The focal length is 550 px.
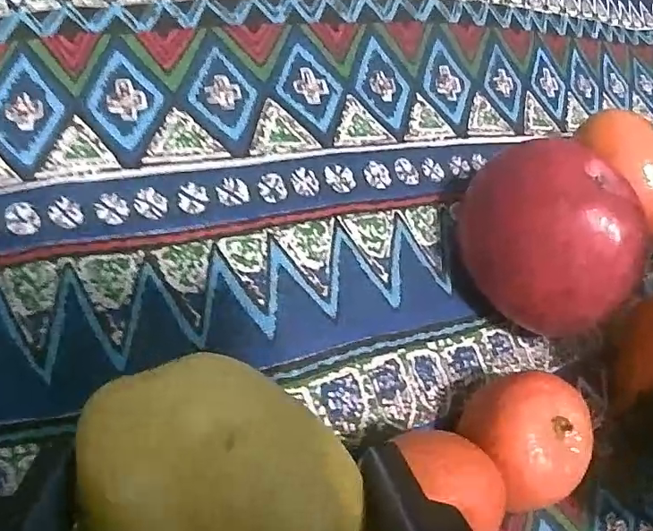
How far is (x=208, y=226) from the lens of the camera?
0.176 m

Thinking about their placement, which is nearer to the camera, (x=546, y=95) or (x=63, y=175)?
(x=63, y=175)

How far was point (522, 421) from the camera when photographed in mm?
149

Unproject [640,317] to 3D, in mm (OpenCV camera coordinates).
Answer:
(132, 18, 200)

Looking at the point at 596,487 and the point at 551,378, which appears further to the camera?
the point at 596,487

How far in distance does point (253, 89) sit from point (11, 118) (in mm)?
90

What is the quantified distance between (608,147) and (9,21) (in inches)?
9.47

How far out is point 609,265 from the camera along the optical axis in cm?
16.7

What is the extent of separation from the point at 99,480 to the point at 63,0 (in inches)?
6.77

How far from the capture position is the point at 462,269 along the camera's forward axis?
0.692 ft

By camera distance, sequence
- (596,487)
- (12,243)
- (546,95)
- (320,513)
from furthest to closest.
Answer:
(546,95)
(596,487)
(12,243)
(320,513)

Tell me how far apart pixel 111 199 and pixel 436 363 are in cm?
12.4

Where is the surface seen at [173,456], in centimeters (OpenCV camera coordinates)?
(-2.6, 3.4, 8.9)

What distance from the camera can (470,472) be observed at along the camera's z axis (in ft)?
0.438

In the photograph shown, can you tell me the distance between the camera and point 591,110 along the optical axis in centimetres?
28.4

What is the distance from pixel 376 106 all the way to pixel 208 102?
7.1 cm

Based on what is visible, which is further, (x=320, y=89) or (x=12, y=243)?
(x=320, y=89)

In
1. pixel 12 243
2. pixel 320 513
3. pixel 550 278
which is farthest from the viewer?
pixel 550 278

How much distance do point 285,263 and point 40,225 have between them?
0.262ft

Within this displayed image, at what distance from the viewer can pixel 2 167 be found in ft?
0.490

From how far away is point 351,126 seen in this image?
0.705ft

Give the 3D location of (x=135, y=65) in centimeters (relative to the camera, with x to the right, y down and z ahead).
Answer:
(-6.7, -7.4, 18.2)

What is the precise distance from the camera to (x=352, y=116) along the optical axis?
0.711 feet
